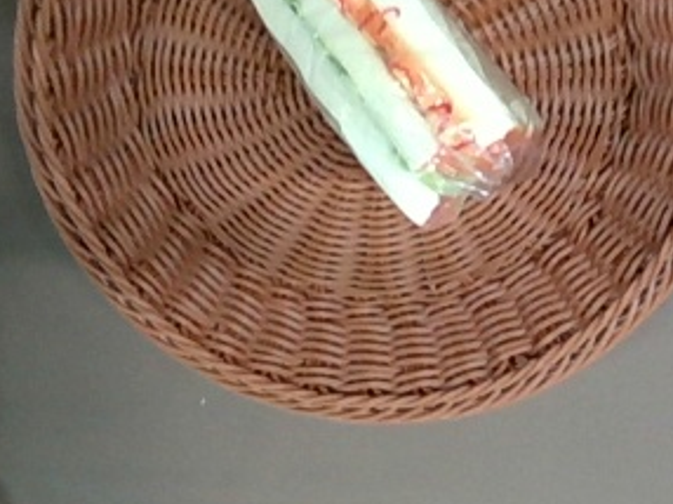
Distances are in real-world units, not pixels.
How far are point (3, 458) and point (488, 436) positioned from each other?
269 millimetres

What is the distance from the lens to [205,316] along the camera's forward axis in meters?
0.42

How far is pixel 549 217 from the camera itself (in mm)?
416

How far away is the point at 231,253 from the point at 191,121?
68 mm

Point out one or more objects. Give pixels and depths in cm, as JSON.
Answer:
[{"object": "round reddish-brown wicker basket", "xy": [140, 206], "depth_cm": 41.7}, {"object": "sandwich", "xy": [380, 52], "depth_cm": 30.3}]

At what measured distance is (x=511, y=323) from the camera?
416 millimetres

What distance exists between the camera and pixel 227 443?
1.649ft

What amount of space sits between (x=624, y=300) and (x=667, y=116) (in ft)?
0.26

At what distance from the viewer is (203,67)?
399 mm

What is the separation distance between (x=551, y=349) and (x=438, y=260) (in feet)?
0.22

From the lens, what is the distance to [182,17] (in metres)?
0.39

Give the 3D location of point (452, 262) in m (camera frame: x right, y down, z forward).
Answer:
(0.055, 0.004, 0.430)

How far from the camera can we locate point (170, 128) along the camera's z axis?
41.4cm

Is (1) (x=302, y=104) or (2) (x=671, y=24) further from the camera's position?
(1) (x=302, y=104)

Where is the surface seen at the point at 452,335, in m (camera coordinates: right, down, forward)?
(0.054, 0.038, 0.427)

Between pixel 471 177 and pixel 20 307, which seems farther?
pixel 20 307

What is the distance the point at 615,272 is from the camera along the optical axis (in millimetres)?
391

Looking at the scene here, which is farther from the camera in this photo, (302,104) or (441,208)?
(302,104)
